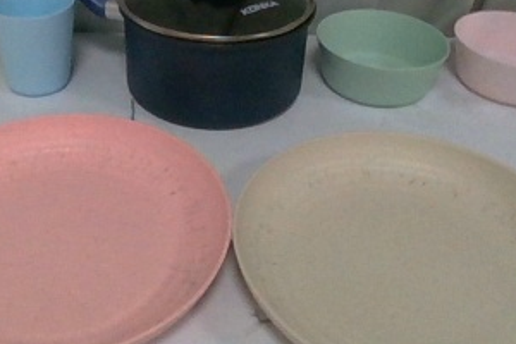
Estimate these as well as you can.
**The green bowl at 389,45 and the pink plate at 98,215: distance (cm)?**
34.7

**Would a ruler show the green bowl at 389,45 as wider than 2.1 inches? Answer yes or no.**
Yes

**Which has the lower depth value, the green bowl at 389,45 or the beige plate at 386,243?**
beige plate

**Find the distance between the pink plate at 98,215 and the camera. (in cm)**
48.6

